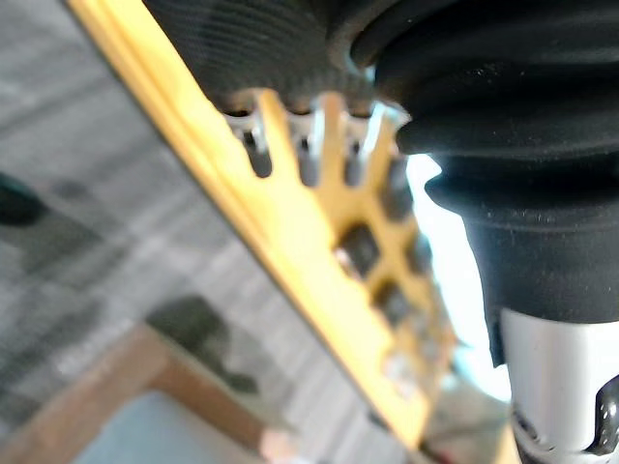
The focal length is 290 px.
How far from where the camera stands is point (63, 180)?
0.459 m

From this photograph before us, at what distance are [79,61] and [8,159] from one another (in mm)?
185

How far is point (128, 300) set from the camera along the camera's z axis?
53.5 cm

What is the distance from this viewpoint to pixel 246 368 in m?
0.728

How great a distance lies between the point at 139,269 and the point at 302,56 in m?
0.572

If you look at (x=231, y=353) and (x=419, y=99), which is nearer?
(x=419, y=99)

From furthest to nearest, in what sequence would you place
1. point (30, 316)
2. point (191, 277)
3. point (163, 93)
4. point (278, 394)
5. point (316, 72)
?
point (278, 394) → point (191, 277) → point (30, 316) → point (163, 93) → point (316, 72)

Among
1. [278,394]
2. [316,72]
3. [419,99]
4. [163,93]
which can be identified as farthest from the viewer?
[278,394]

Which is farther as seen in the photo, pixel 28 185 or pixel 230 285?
pixel 230 285

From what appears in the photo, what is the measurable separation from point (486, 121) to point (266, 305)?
2.457 ft

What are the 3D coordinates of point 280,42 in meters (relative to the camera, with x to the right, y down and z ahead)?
(-0.010, -0.056, 0.082)

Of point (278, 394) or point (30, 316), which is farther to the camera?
point (278, 394)

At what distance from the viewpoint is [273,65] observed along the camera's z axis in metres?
0.091

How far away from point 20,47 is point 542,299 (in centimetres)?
65.4

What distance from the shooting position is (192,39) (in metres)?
0.082

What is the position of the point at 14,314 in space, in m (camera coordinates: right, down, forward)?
(-0.456, 0.112, 0.432)

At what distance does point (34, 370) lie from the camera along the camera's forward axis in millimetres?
452

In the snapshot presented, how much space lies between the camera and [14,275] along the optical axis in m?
0.429

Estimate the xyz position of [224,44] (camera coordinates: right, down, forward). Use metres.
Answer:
(-0.027, -0.056, 0.084)

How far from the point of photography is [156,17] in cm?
8.0

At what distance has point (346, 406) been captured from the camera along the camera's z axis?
1040 mm

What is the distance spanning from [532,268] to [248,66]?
9.6 cm

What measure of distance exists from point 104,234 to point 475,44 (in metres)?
0.601
